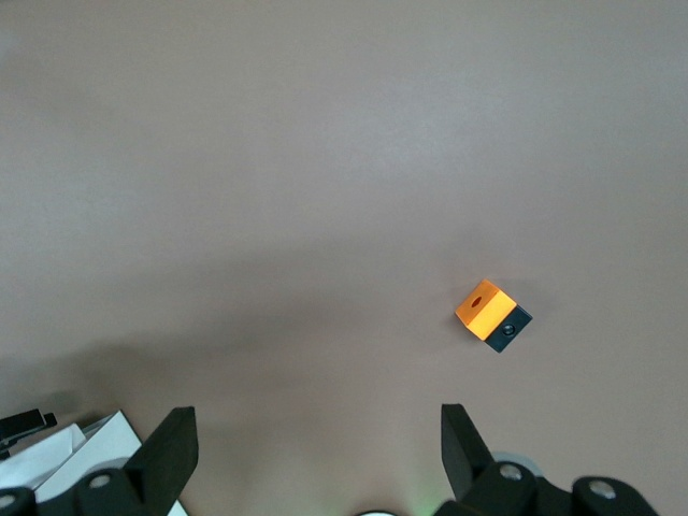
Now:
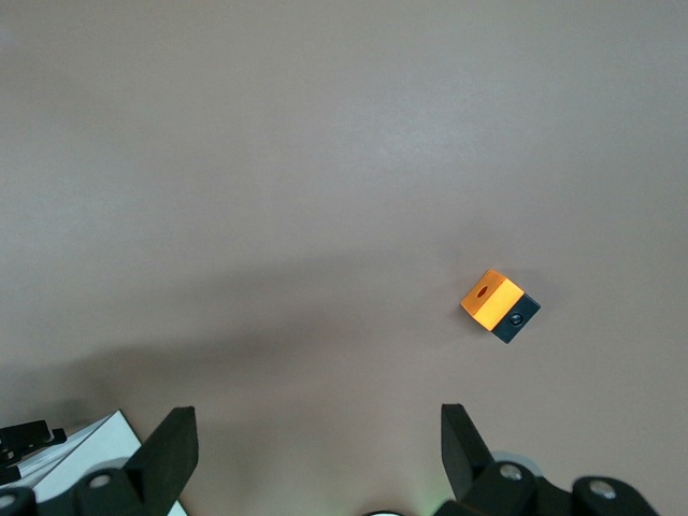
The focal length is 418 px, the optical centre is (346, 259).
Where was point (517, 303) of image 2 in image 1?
[510, 314]
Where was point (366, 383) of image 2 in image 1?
[361, 387]
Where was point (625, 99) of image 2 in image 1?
[619, 116]
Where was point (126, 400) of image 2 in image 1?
[125, 398]
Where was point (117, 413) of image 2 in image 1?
[118, 413]
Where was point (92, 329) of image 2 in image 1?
[94, 331]
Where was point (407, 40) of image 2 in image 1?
[408, 53]
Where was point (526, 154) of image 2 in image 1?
[522, 167]
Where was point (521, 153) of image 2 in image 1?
[518, 166]
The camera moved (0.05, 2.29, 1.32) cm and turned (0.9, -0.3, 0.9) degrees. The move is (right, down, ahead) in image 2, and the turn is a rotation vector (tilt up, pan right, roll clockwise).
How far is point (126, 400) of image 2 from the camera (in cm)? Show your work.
Same point in image 1: (125, 398)
Lens distortion: small
With the camera's turn undone = (125, 398) rotated by (-0.9, 0.3, -0.9) degrees = (129, 408)
Parallax in y = 408 - 400 = 8 px, too small to triangulate
Depth by eye ≈ 68.3 cm
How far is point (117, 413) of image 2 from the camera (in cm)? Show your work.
Same point in image 1: (118, 413)
Lens distortion: small
With the camera's turn undone = (118, 413) rotated by (-0.9, 0.3, -0.9) degrees = (122, 424)
Parallax in y = 424 - 413 = 11 px
Pixels from centre = 424 - 259 = 165 px
Depth = (focal length × move down - pixels from centre × move ahead) / parallax = (418 × 2.29 - 165 × 1.32) / 11 = (957.22 - 217.8) / 11 = 739.42 / 11 = 67.2 cm
